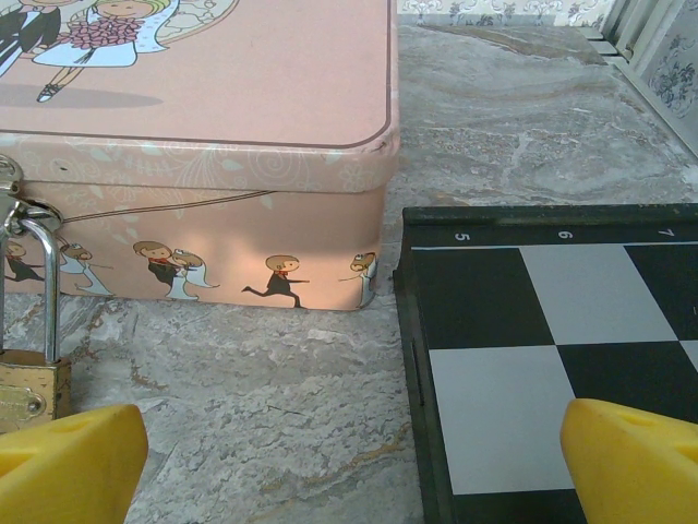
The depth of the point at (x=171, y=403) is 16 centimeters.
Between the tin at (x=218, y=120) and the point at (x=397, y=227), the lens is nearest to the tin at (x=218, y=120).
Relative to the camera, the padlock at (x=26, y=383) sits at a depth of 14 centimeters.
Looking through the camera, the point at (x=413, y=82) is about 31 centimeters away.
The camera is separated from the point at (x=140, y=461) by 9 centimeters.
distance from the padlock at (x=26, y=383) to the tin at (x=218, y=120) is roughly 11 centimeters
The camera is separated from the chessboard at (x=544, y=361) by 13 centimeters.
